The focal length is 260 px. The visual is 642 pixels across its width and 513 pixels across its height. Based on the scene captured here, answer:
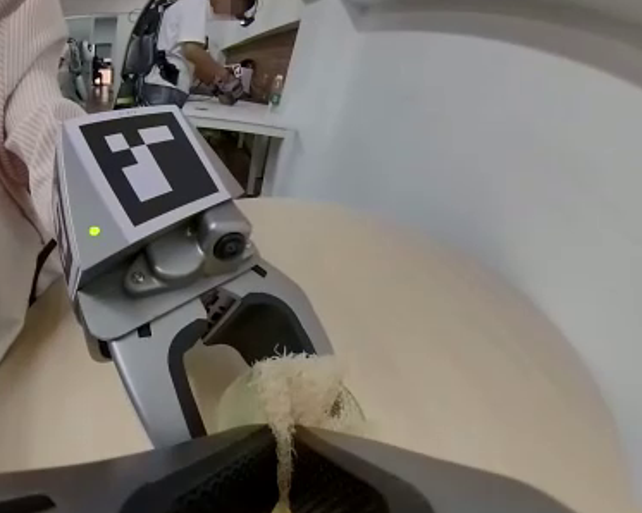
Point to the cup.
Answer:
(231, 401)

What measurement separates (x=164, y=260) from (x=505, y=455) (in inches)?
14.95

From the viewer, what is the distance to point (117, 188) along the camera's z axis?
0.091 m

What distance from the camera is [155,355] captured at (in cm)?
9.8

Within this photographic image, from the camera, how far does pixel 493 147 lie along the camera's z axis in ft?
2.131

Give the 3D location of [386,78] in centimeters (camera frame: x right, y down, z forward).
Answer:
(27.7, -72.8, 97.6)

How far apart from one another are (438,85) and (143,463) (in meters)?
1.062

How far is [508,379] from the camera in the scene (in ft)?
1.047

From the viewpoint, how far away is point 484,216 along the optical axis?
0.685m

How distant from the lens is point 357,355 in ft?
0.896

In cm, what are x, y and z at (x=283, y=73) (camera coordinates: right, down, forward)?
(-26.4, -146.0, 186.7)

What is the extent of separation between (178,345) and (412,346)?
0.928 ft

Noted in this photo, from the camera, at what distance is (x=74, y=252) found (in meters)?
0.076

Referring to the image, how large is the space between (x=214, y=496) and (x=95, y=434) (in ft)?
0.573

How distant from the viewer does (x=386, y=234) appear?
0.557m

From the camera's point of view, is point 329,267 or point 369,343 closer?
point 369,343

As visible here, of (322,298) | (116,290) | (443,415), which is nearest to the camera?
(116,290)

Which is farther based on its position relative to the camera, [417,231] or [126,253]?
[417,231]
